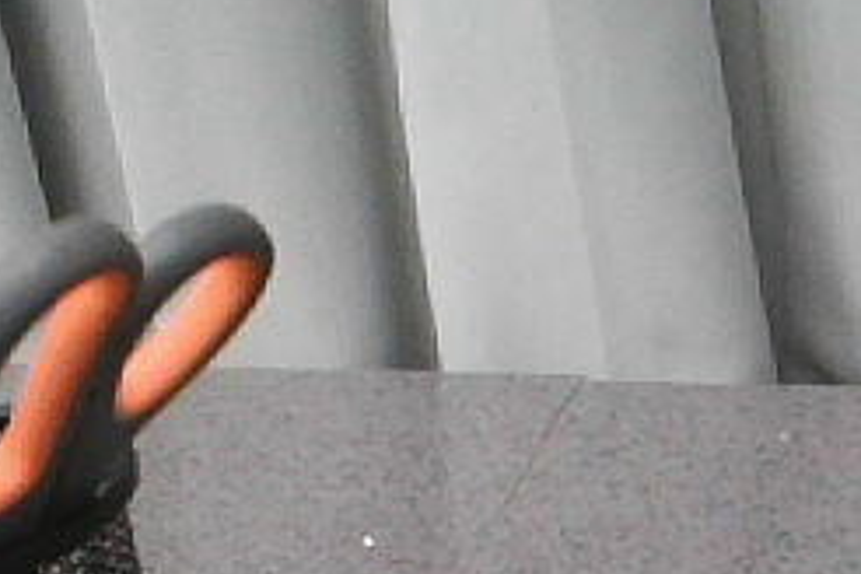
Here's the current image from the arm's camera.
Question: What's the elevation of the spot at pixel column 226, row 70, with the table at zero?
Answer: approximately 11.5 cm

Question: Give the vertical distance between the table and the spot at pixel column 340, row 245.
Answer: approximately 4.4 cm

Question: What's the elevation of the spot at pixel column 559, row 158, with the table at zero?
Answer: approximately 8.2 cm

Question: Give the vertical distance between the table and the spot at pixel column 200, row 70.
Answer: approximately 11.6 cm

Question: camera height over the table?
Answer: approximately 24.0 cm

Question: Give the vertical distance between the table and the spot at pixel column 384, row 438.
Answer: approximately 0.0 cm

